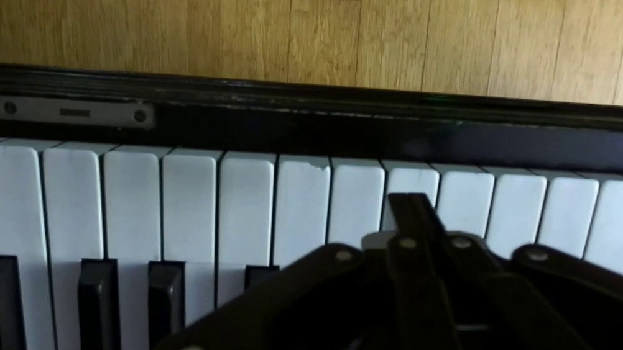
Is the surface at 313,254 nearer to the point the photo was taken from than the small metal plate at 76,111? Yes
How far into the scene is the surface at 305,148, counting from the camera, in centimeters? Around 20.6 cm.
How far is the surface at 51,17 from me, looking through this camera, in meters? Depth: 0.868 m.
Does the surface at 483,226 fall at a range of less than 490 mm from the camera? Yes
